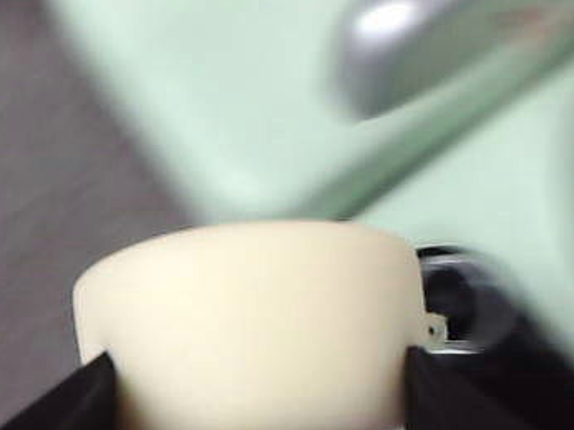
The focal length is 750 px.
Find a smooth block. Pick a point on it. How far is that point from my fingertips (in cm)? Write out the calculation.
Where the fingertips would meet: at (264, 374), depth ≈ 12.3 cm
Smooth block: at (254, 337), depth ≈ 10.4 cm
Ahead = object depth - fingertip depth = 10.4 - 12.3 = -1.9 cm
Right of the fingertips ≈ -0.2 cm
Down from the fingertips ≈ -1.0 cm
Straight-line distance = sqrt(ahead^2 + right^2 + down^2) = sqrt((-1.9)^2 + (-0.2)^2 + (-1.0)^2) = 2.2 cm
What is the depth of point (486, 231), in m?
0.258
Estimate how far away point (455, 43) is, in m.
0.244
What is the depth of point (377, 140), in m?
0.241
